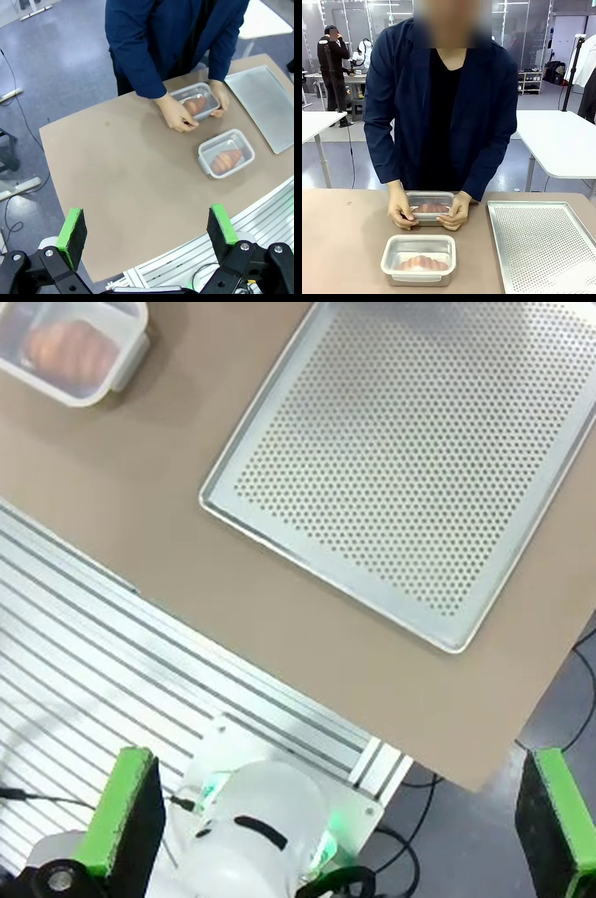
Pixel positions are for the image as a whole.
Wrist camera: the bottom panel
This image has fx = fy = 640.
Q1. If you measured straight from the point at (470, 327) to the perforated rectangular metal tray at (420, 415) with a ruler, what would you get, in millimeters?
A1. Roughly 110 mm

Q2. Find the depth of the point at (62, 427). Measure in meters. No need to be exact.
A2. Roughly 0.67 m

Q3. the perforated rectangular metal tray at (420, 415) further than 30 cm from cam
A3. Yes

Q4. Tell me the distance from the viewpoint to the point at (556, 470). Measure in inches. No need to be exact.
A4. Roughly 23 in

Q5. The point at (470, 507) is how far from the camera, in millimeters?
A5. Roughly 609 mm

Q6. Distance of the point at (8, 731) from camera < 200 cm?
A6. Yes

